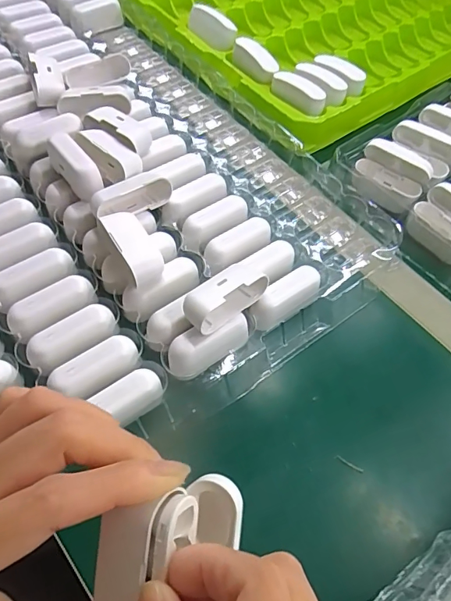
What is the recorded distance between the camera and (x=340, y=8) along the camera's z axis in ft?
1.901

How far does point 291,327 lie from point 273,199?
0.450 feet

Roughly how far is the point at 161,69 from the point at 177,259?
0.962 feet

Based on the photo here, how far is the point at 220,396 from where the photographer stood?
0.311 m

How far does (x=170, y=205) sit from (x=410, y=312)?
0.723 feet

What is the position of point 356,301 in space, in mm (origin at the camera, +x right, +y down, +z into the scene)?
(105, 1, 354)

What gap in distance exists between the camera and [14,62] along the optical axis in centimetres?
46.5

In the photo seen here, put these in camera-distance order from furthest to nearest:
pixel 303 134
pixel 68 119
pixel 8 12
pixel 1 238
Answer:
pixel 8 12, pixel 303 134, pixel 68 119, pixel 1 238

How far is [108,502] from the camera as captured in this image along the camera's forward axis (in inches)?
5.87

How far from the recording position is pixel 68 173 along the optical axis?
1.208 ft

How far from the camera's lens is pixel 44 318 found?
31.3 centimetres

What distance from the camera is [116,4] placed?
539 mm

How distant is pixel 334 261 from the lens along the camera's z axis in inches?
15.10

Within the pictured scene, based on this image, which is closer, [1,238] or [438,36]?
[1,238]

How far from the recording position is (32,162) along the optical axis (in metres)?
0.393

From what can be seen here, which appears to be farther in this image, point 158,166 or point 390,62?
point 390,62

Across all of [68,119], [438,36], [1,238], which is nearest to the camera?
[1,238]

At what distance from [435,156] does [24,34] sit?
0.441 meters

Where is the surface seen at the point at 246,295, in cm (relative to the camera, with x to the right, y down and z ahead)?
(1.5, -0.3, 32.6)

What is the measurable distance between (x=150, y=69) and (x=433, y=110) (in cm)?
31.0

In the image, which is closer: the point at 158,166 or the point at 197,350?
the point at 197,350

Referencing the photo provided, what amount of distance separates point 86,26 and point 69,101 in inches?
7.60

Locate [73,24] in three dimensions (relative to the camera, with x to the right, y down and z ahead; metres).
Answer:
(-0.173, -0.314, 0.527)
